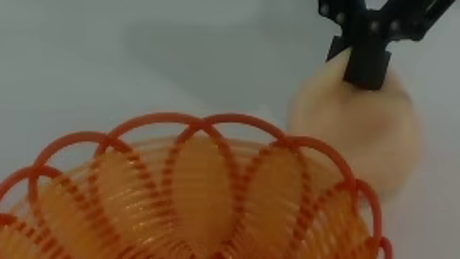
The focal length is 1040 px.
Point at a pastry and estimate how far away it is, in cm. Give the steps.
Location: (363, 130)
Edges: (312, 78), (419, 159)
Span in the image = sqrt((419 - 312)^2 + (159 - 78)^2) = 134 px
True span: about 5.7 cm
Distance from the camera = focal length * true span / span in the image = 1040 * 5.7 / 134 = 44.2 cm
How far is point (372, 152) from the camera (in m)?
0.43
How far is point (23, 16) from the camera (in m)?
0.58
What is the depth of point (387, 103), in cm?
43.7
